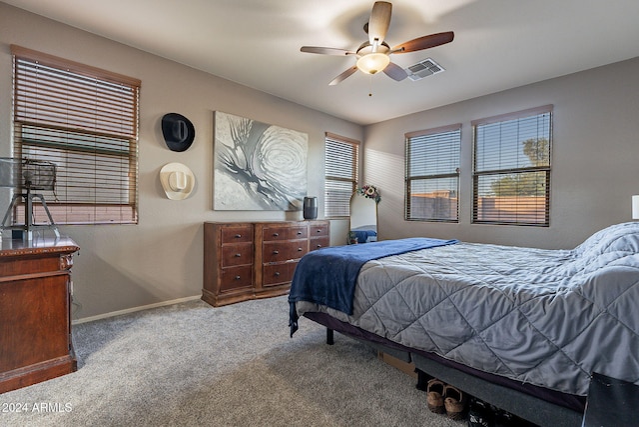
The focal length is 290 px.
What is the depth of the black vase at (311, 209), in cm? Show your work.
Opposite edges: (310, 196), (310, 220)
Physical span ≈ 35.3 cm
Span in pixels = 220 − 196 = 24 px
Distance from the camera = focal length × physical span / span in pixels = 290 × 35.3 / 24 = 426.5 cm
